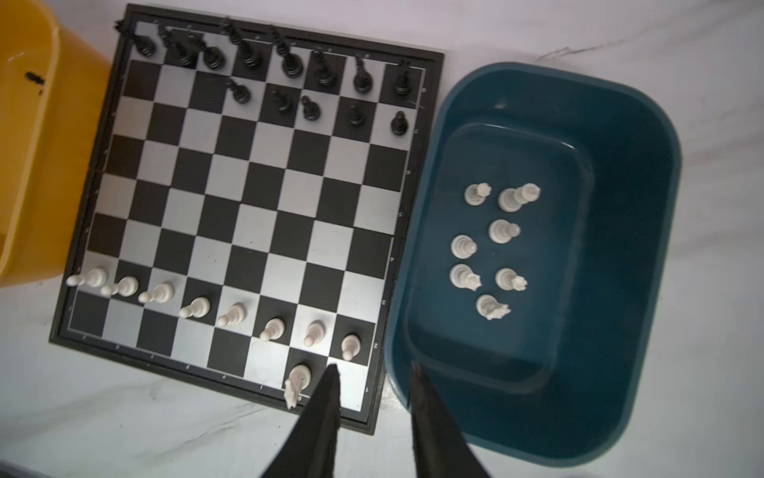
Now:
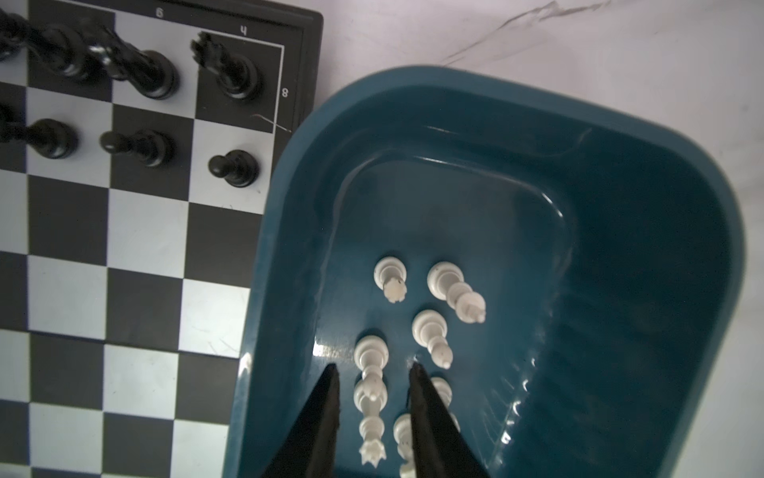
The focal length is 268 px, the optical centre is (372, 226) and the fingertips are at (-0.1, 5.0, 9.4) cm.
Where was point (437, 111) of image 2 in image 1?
[509, 88]
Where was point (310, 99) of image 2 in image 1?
[436, 93]
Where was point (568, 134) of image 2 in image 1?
[578, 94]
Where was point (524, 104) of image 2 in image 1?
[554, 77]
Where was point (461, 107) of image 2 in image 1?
[522, 84]
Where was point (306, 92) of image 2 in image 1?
[434, 90]
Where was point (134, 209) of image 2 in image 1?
[342, 146]
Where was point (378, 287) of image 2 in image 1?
[467, 201]
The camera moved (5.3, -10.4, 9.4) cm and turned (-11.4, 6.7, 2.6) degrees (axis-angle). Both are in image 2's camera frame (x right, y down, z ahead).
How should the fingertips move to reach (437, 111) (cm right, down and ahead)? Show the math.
Match in image 1: (509, 88)
Lens distortion: small, but non-square pixels can throw off triangulation
Depth ≈ 9.6 cm
Right of the camera ≈ 2.3 cm
Down from the camera ≈ -3.9 cm
From the fingertips = (right, down, depth) - fingertips = (2.3, -3.9, 9.6) - (-0.1, 5.0, 9.4) = (2.4, -8.9, 0.2) cm
Would closing now pinch that exact spot? no
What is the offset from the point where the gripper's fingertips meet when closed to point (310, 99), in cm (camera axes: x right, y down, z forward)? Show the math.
Match in image 1: (436, 93)
Lens distortion: small
With the camera's turn undone = (436, 93) rotated by (11.4, -6.7, -2.6) degrees = (402, 20)
Shift in x = 402 - 310 = 92 px
Pixels from centre = 402 - 372 = 30 px
Depth = (focal length × move right - pixels from centre × move ahead) / shift = (268 × 5.3 - 30 × 9.4) / 92 = (1420.4 - 282) / 92 = 1138.4 / 92 = 12.4 cm
Right of the camera ≈ -2.9 cm
Down from the camera ≈ -5.5 cm
From the fingertips = (right, down, depth) - fingertips = (-2.9, -5.5, 12.4) - (-0.1, 5.0, 9.4) = (-2.8, -10.5, 3.0) cm
Would closing now pinch that exact spot? no
